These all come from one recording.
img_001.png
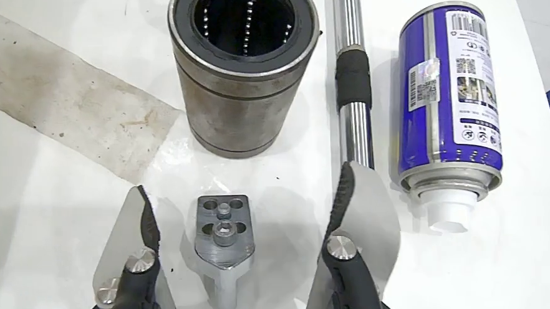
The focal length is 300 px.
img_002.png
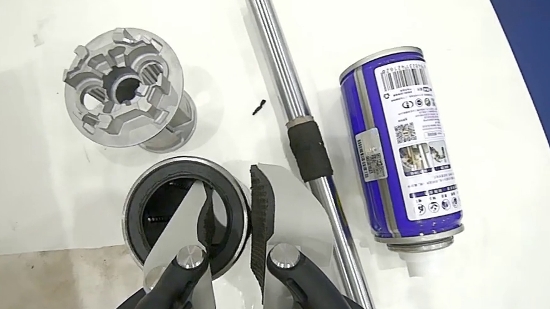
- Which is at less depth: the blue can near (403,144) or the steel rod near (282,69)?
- the blue can
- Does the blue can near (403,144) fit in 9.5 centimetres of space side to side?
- yes
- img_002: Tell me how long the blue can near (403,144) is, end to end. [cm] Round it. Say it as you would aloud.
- ten centimetres
